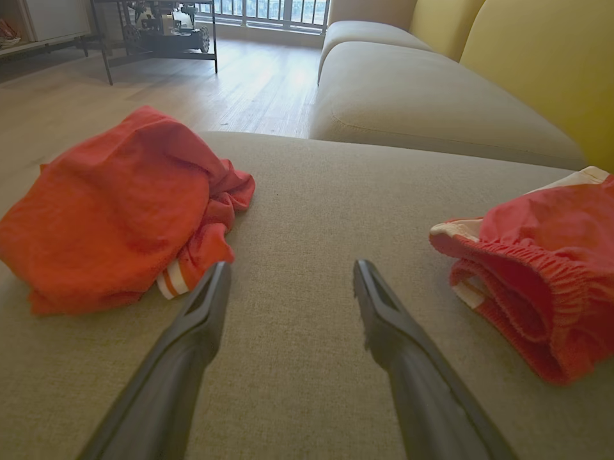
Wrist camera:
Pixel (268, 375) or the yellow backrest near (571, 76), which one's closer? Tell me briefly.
Looks like pixel (268, 375).
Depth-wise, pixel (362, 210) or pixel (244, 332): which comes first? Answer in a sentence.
That would be pixel (244, 332).
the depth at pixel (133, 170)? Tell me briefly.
Roughly 19.8cm.
